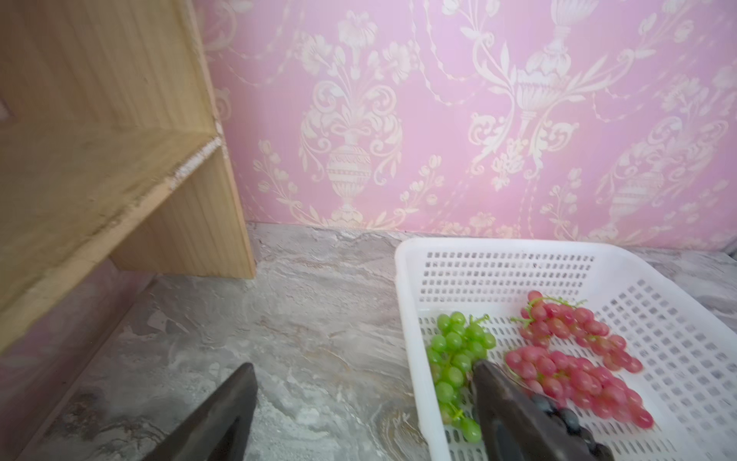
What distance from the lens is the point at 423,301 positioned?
0.375 metres

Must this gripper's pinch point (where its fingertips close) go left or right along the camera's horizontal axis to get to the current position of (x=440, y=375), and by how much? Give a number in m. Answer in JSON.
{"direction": "right", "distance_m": 0.082}

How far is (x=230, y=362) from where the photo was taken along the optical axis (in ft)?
1.015

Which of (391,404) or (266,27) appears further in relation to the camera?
(266,27)

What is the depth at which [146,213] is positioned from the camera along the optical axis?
0.184 metres

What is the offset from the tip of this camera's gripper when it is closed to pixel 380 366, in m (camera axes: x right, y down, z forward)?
(0.018, 0.112, 0.226)

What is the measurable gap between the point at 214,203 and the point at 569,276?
502 millimetres

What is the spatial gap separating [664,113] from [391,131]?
435 mm

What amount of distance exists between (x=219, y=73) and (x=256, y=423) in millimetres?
424

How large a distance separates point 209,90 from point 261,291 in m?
0.255

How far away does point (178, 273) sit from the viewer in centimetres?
39.7

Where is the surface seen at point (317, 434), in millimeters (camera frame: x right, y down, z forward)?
(-49, 199, 264)

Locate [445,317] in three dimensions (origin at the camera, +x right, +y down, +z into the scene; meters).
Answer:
(0.105, 0.112, 0.340)

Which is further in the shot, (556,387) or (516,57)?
(516,57)

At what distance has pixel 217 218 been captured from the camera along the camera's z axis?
0.334 m

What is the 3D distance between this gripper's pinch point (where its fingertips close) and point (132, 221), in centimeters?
18.2

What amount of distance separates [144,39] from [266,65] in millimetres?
169

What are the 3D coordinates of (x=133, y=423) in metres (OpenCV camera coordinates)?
(-0.232, 0.185, 0.258)

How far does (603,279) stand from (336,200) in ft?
1.450

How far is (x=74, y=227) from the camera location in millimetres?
152

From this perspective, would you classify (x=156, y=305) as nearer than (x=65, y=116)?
No

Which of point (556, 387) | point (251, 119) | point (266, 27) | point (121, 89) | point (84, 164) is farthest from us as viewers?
point (251, 119)

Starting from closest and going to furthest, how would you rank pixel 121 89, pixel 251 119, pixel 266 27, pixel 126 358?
pixel 121 89, pixel 126 358, pixel 266 27, pixel 251 119

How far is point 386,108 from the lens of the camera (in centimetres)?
40.6

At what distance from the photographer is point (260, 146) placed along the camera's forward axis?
17.29 inches

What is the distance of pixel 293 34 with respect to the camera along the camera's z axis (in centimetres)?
34.8

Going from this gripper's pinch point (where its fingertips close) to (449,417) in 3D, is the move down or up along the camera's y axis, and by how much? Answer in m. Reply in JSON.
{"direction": "down", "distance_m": 0.129}
